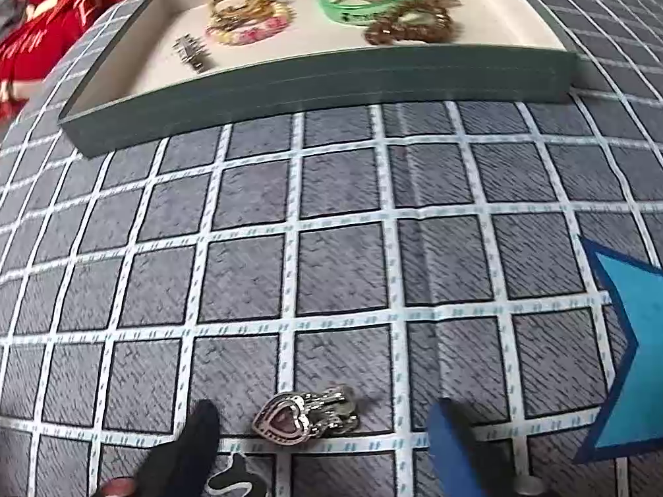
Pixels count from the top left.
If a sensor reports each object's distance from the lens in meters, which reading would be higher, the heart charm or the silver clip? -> the silver clip
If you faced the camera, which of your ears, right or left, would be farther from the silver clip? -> left
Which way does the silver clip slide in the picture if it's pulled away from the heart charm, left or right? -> left
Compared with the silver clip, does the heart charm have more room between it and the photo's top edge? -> yes
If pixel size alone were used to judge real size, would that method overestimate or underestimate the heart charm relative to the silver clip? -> overestimate
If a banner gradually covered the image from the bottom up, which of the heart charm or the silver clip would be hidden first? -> the heart charm
